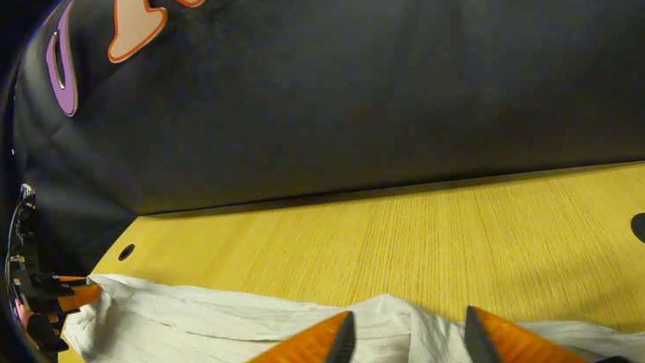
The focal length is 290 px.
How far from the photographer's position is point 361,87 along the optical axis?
28.7 centimetres

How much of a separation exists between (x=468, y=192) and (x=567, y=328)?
0.713 feet

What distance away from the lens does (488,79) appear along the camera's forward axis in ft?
0.78

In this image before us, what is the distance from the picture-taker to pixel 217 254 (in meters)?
0.35

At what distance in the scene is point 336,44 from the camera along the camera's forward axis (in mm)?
265

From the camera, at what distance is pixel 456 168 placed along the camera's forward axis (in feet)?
1.03

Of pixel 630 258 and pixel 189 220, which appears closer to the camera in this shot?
pixel 630 258

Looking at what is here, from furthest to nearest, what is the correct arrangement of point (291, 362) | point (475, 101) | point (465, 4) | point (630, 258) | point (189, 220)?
1. point (189, 220)
2. point (475, 101)
3. point (465, 4)
4. point (630, 258)
5. point (291, 362)

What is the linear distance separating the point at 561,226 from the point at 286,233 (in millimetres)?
322

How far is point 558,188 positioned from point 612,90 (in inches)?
6.61

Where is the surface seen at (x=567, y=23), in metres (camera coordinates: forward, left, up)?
(0.163, -0.235, 0.206)

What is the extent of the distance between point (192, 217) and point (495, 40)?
1.756 ft

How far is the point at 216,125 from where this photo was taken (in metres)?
0.36

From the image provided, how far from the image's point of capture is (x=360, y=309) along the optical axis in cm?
21.6

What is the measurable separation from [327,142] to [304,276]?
0.18 meters

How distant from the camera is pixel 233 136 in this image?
36.7 cm

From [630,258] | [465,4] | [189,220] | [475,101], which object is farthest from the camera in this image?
[189,220]

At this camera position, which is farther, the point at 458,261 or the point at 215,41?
the point at 215,41

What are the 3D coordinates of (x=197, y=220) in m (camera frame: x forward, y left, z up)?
(0.457, 0.227, -0.072)

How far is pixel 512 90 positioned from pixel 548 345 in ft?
0.92

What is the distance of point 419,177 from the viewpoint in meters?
0.34

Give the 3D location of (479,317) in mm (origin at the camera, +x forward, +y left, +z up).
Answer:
(108, -74, -78)

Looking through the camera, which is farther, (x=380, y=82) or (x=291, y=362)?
(x=380, y=82)
